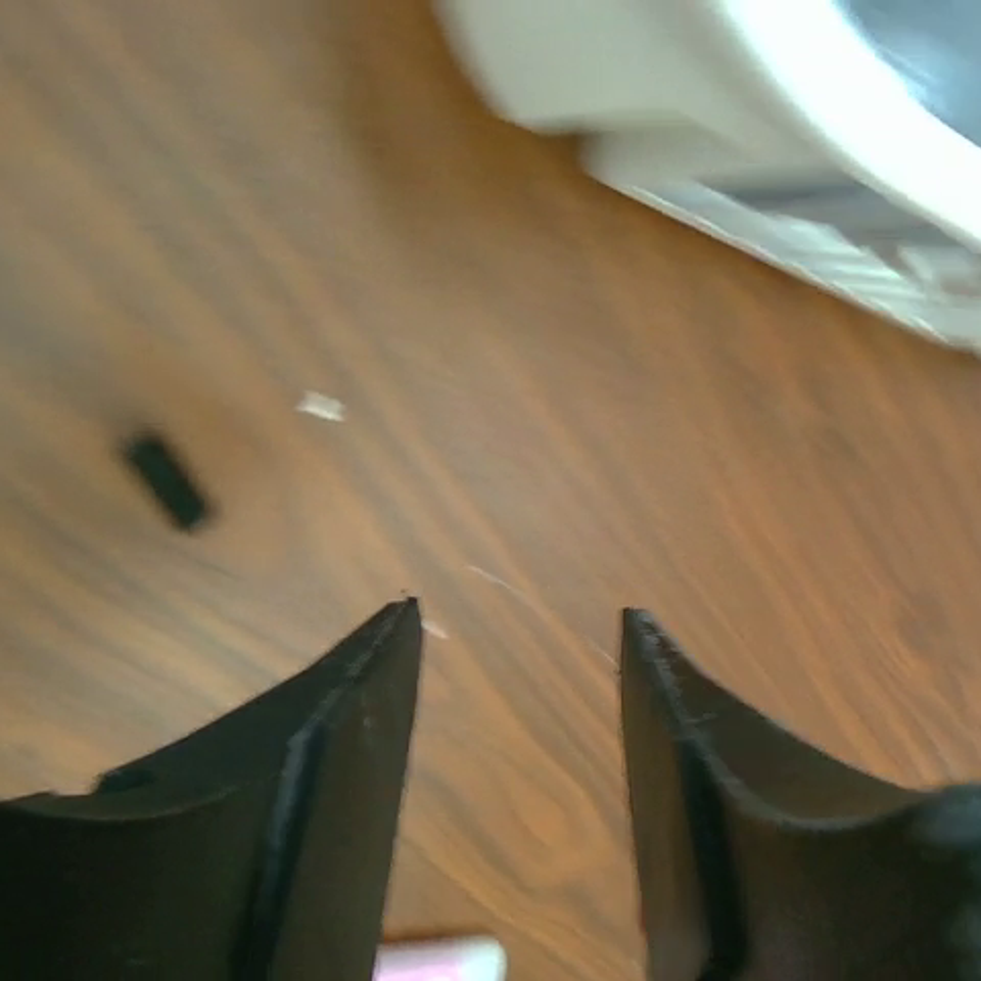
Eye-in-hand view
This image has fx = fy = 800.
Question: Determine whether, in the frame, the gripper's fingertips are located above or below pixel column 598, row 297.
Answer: below

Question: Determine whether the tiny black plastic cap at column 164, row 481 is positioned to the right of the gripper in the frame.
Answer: no

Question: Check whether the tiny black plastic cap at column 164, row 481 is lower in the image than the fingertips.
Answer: no

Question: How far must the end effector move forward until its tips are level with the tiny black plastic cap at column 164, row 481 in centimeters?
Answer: 8.2 cm

